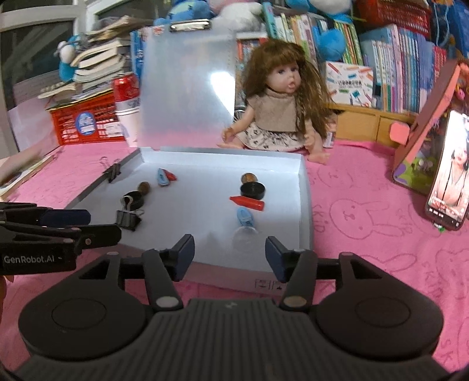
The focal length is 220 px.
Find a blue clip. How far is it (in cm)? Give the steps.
Position in the image: (245, 216)
Opposite edges: (244, 207), (245, 227)
Size in pixels = sqrt((245 - 244)^2 + (227 - 207)^2) = 20 px
Physical size ≈ 2.4 cm
Depth = focal length * physical size / size in pixels = 220 * 2.4 / 20 = 26.4 cm
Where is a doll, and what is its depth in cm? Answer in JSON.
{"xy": [278, 111], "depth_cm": 40.2}
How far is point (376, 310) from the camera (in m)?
0.045
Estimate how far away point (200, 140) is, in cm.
45.9
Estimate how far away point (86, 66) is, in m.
0.451
